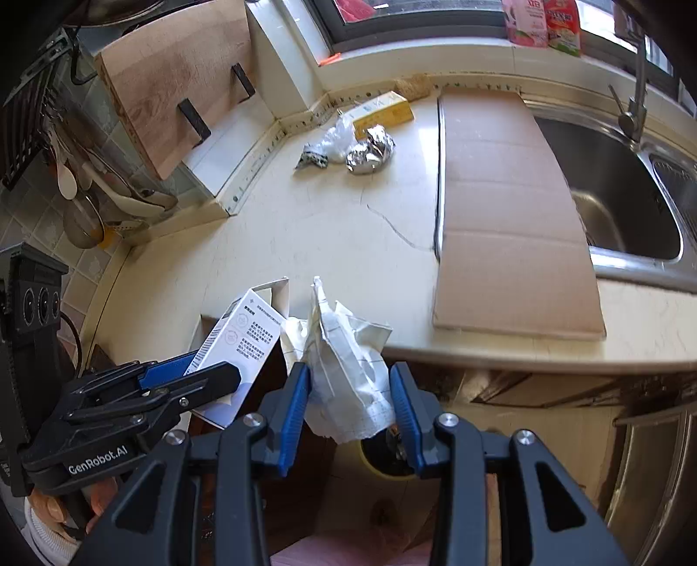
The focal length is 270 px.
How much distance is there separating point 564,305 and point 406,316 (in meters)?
0.144

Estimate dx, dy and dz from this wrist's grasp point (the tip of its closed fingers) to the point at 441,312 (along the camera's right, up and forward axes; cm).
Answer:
(7.4, 2.5, 8.0)

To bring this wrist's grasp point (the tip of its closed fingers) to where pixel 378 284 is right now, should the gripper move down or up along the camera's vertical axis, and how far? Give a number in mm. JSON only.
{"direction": "up", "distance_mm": 50}

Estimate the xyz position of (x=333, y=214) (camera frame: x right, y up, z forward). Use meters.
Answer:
(-0.020, 0.105, 0.320)

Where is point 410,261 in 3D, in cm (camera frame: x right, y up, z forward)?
(5.8, 3.7, 25.2)

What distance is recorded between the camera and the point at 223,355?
14.0 cm

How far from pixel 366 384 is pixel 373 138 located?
12.49 inches

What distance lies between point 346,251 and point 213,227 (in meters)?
0.282

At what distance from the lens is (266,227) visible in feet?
1.164

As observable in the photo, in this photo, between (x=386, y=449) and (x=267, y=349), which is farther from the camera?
(x=386, y=449)

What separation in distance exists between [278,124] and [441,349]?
0.556 meters

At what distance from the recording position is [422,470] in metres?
0.065

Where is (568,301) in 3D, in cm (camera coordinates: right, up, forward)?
(18.6, -0.2, 17.1)

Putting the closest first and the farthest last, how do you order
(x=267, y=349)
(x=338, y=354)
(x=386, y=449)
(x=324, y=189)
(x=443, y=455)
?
(x=443, y=455), (x=338, y=354), (x=267, y=349), (x=324, y=189), (x=386, y=449)

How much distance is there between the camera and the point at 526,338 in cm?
18.1

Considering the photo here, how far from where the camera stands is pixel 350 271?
0.270 meters

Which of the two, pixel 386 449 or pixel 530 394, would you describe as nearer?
pixel 530 394

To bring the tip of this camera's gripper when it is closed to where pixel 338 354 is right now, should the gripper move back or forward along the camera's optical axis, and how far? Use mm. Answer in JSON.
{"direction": "back", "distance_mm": 26}

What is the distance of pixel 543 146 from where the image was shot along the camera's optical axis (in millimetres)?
252

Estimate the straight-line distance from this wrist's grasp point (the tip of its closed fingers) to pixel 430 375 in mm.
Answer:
200

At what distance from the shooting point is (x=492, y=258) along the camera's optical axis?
0.214 m

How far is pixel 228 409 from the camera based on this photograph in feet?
0.450

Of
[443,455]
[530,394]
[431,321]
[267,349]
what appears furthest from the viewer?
[530,394]

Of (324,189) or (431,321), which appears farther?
(324,189)

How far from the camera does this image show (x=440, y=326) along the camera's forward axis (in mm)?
207

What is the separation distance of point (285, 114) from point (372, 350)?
1.884 feet

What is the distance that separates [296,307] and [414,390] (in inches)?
7.76
